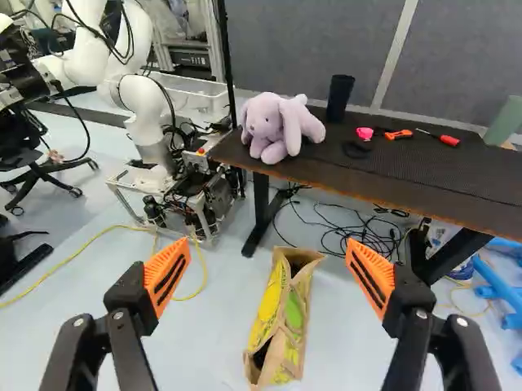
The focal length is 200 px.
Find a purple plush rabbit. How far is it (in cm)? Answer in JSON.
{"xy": [274, 121], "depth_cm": 53.6}
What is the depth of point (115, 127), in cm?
224.5
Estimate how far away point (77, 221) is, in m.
1.25
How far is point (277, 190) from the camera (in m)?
1.45
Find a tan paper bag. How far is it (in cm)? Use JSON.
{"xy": [274, 353], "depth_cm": 57.6}
